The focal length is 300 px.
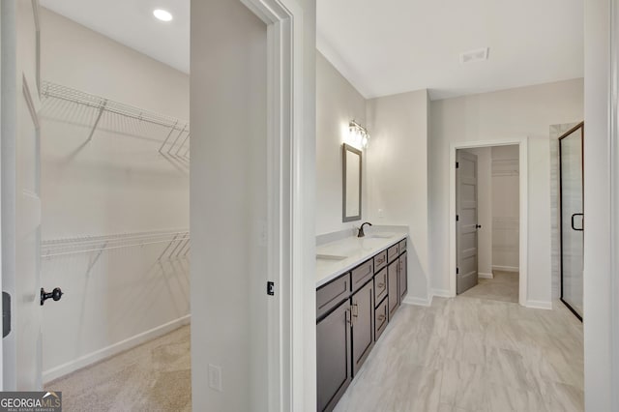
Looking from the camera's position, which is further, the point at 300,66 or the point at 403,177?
the point at 403,177

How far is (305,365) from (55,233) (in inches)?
81.0

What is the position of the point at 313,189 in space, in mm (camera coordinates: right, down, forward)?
(21, -82, 1434)

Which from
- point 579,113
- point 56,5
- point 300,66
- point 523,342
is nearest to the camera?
point 300,66

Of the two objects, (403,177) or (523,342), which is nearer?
(523,342)

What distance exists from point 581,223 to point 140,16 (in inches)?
178

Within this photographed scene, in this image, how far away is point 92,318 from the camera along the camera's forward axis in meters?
2.35

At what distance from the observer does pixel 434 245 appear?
413 centimetres

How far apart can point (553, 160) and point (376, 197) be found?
6.97 ft

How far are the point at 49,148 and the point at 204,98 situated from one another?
1.42m

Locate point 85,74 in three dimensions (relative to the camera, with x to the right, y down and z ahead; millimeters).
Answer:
(-1735, -1016, 2307)

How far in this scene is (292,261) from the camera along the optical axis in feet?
4.08

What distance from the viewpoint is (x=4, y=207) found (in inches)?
19.3

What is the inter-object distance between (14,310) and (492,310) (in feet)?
13.6

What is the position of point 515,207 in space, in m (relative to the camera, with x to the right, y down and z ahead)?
(3.83, 0.03, 5.52)

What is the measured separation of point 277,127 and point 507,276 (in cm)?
551

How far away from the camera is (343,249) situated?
8.75 feet

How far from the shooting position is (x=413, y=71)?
128 inches

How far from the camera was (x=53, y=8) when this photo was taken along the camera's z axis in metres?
2.08

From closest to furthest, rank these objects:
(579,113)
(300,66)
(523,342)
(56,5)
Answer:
(300,66)
(56,5)
(523,342)
(579,113)

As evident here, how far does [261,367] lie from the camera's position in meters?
1.31

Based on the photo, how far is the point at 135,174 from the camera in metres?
2.68

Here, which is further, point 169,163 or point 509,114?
point 509,114
